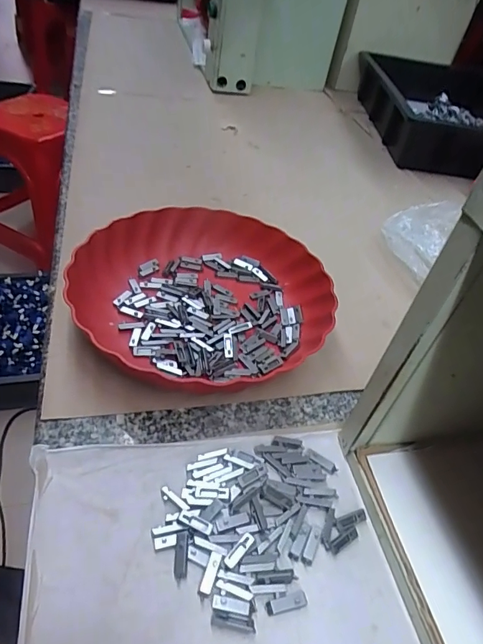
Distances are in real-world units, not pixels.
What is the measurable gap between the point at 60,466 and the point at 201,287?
22.4 centimetres

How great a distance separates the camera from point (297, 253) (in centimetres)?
47.7

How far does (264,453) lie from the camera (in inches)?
13.11

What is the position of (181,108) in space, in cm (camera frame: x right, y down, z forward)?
(-12.6, -44.7, 90.6)

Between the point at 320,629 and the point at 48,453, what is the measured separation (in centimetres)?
21.4

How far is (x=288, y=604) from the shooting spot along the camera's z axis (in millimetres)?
270

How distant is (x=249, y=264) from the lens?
1.632 feet

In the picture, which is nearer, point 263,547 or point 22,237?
point 263,547

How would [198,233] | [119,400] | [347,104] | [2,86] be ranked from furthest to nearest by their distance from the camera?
[2,86] > [347,104] > [198,233] > [119,400]

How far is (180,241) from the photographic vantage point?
49.9 centimetres

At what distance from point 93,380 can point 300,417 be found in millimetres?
179

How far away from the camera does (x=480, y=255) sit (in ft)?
0.69

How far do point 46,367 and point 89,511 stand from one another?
133mm

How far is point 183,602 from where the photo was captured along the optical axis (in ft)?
0.86

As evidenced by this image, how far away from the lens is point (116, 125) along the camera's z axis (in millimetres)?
1057

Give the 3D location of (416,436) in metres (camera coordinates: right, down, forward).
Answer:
(0.137, 0.090, 0.338)

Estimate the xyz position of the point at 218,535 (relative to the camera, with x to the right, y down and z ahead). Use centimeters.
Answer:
(-1.6, 14.2, 28.8)

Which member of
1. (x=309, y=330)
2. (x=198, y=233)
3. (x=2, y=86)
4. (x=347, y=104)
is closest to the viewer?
(x=309, y=330)

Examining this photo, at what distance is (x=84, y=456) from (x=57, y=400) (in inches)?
2.28

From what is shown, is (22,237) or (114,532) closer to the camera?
(114,532)

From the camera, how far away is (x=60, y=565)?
0.27 metres

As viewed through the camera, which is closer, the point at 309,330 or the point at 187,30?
the point at 309,330

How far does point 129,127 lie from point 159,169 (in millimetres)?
152
